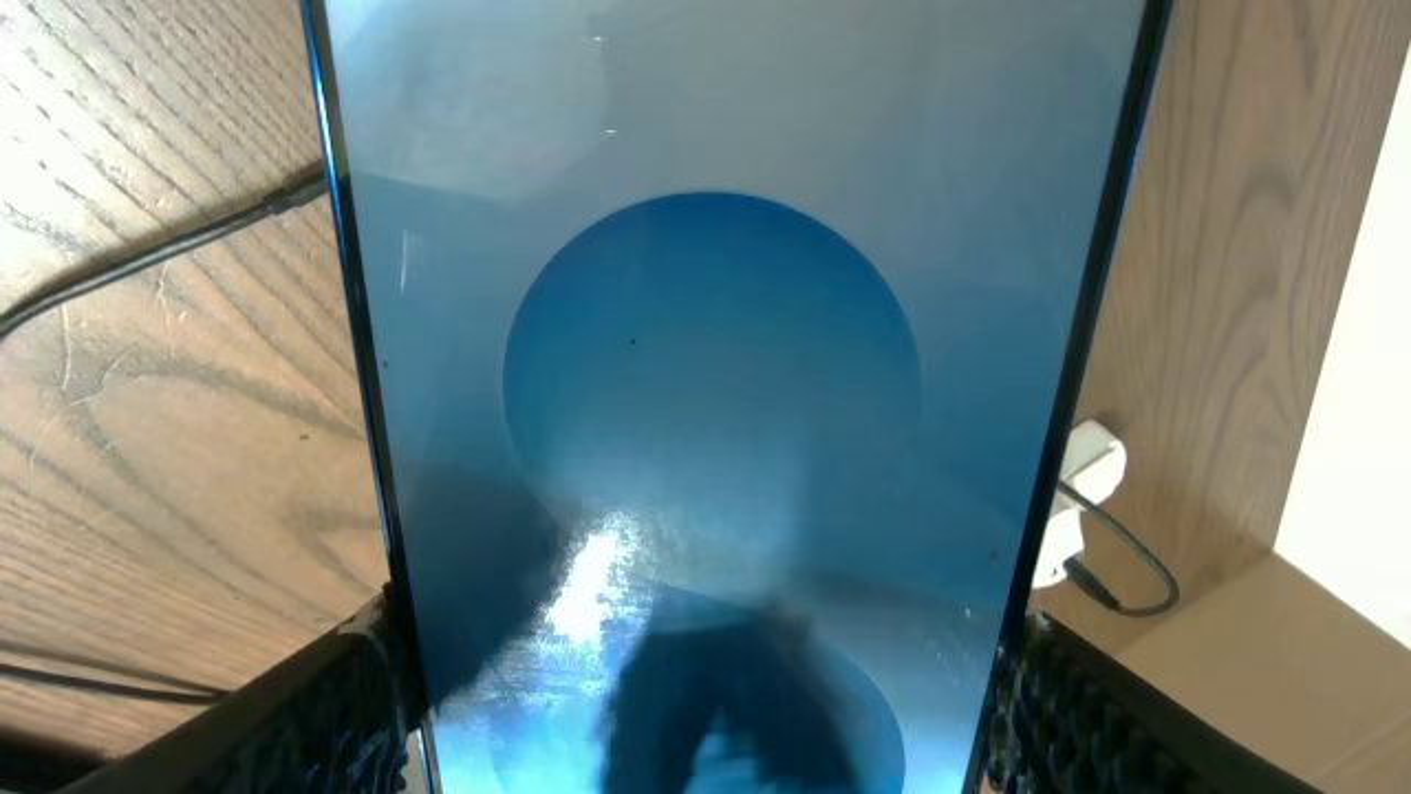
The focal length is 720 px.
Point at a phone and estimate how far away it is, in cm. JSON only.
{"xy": [728, 219], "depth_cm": 7.1}
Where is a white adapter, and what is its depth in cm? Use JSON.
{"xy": [1094, 455], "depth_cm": 44.8}
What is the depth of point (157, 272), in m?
0.218
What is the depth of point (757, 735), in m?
0.095
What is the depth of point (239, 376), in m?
0.246
